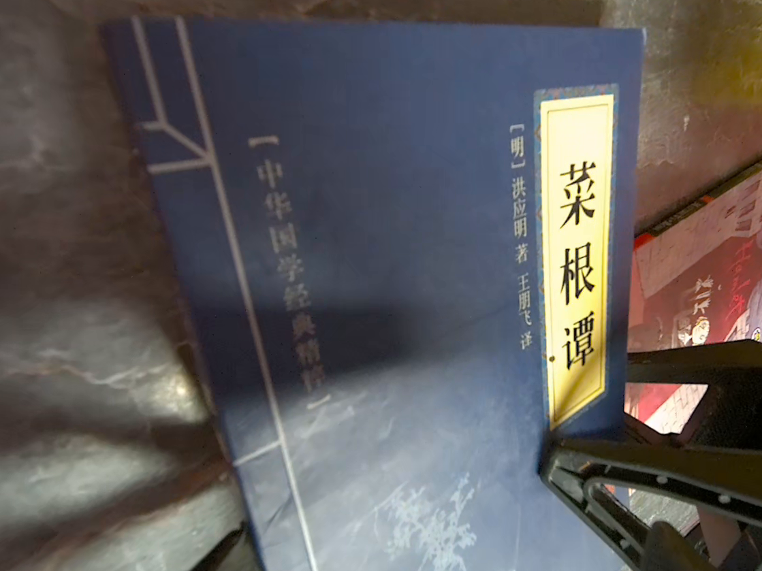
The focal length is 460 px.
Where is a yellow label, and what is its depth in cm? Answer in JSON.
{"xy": [579, 117], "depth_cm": 12.4}
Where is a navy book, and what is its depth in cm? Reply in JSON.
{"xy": [393, 177], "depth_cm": 9.5}
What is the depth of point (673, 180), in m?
0.21
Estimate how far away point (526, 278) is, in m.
0.12
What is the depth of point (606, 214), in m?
0.14
